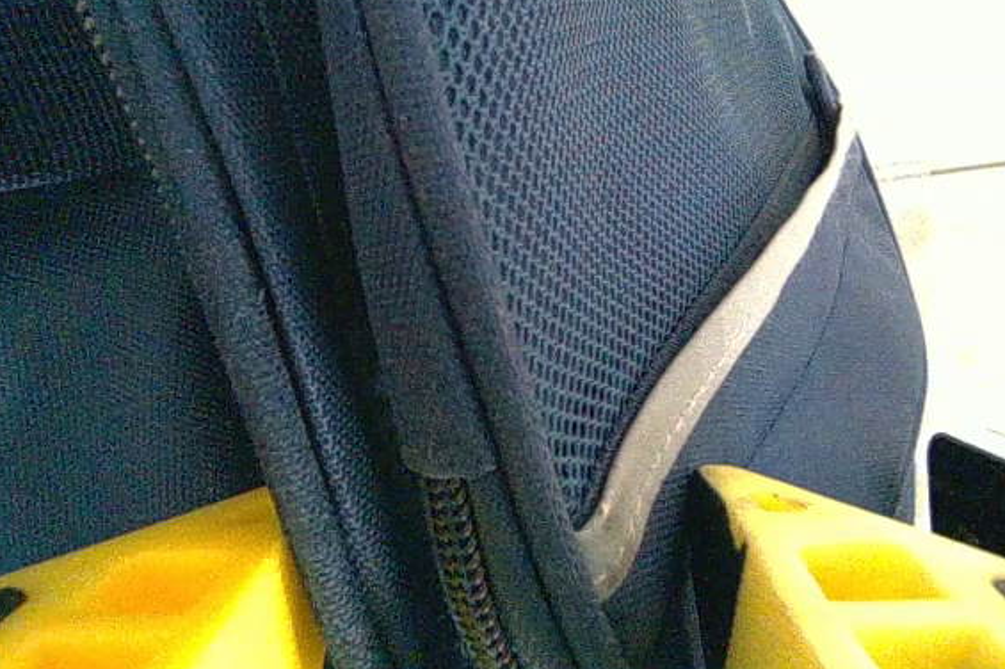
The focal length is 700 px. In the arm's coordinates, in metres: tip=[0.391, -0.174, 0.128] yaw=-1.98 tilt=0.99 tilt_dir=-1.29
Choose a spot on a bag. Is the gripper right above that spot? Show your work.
Bag: at (628, 139)
Going straight down, the gripper lands at: (523, 506)
Offset right in the image: about 0.003 m
Offset up in the image: about 0.048 m
Image right, in the arm's axes = (cos(yaw), sin(yaw)) = (cos(-1.98), sin(-1.98)) = (-0.398, -0.917)
Image up, in the arm's axes = (-sin(yaw), cos(yaw)) = (0.917, -0.398)
Move = offset right * image right + offset up * image up = 0.003 * (-0.398, -0.917) + 0.048 * (0.917, -0.398) = (0.043, -0.022) m
New position = tip + move = (0.391, -0.174) + (0.043, -0.022) = (0.434, -0.196) m
Distance to move = sqrt(0.043^2 + (-0.022)^2) = 0.048 m
Lined up (within 0.02 m)? 0.048 >= 0.02, so no
